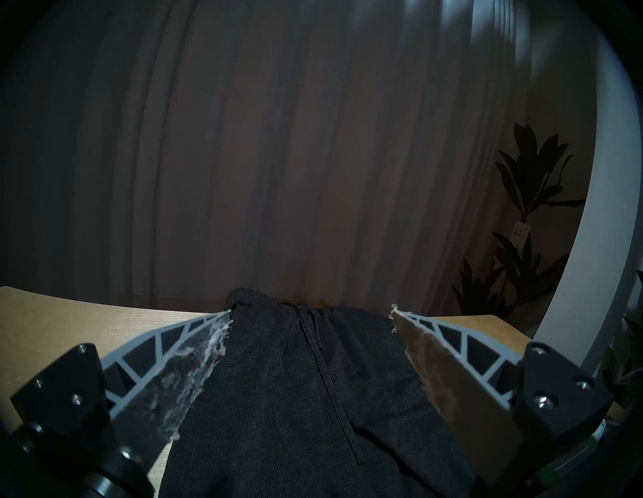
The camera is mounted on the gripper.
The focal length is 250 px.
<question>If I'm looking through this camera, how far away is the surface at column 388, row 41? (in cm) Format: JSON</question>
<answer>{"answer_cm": 94.2}</answer>
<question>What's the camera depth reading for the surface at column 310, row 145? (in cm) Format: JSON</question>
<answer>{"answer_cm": 101.0}</answer>
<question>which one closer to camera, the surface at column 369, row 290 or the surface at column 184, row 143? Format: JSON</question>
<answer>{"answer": "surface at column 184, row 143"}</answer>
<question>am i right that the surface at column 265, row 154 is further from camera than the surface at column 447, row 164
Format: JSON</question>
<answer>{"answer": false}</answer>
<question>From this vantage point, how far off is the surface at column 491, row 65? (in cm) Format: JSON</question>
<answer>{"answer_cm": 107.3}</answer>
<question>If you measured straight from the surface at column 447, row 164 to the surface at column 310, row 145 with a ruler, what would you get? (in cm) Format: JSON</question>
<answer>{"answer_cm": 69.9}</answer>
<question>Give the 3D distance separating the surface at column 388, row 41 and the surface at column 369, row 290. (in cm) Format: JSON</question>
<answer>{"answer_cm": 118.4}</answer>
